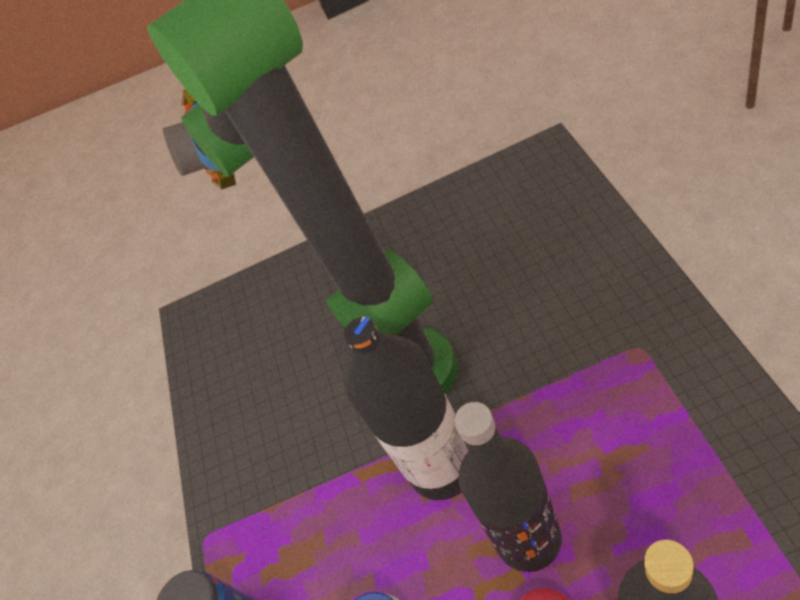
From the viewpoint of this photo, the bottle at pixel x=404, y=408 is 686 mm away.
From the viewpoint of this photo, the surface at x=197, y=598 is 735 mm away.
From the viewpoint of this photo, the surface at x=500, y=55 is 2713 mm away.
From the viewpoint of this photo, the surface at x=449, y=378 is 936 mm away.
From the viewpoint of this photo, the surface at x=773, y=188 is 2011 mm away.
